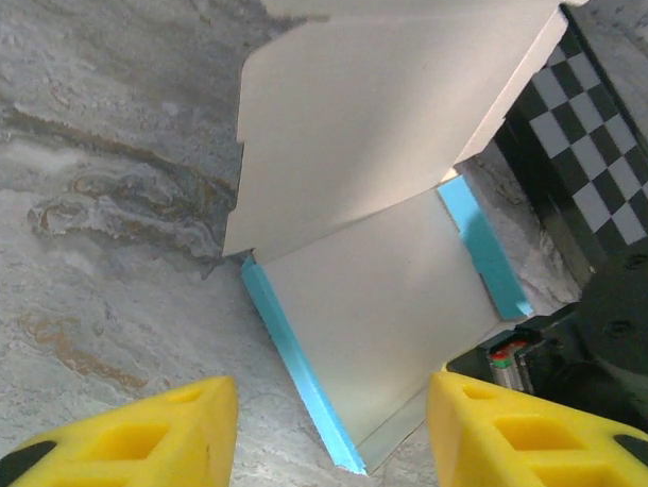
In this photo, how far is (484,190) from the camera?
39.1cm

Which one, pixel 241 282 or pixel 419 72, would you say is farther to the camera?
pixel 241 282

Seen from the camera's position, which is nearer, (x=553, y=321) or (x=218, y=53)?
(x=553, y=321)

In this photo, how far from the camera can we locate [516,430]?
71mm

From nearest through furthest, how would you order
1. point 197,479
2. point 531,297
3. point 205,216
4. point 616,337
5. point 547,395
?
point 197,479 < point 616,337 < point 547,395 < point 205,216 < point 531,297

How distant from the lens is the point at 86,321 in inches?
8.81

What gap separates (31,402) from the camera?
0.20 metres

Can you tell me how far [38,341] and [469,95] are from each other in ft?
0.92

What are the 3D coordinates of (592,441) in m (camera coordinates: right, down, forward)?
(0.040, 0.029, 0.061)

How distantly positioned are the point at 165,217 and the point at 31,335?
93 mm

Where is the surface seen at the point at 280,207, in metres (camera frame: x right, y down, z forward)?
(-0.023, -0.019, 0.227)

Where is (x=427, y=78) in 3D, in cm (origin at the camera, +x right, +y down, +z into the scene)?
(5.3, -8.5, 21.4)

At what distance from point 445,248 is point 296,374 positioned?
0.564ft

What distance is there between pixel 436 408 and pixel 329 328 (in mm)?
200

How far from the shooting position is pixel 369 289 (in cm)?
30.6

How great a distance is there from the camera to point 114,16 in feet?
0.90

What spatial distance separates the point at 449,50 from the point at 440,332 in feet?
0.67

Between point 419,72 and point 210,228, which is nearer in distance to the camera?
point 419,72

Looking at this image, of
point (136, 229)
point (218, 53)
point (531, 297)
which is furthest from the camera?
point (531, 297)

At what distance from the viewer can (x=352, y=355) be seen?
0.940 ft

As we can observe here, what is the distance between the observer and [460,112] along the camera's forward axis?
27.1 cm

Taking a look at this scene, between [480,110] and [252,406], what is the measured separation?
0.807 ft

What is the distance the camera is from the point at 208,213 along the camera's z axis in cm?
26.9
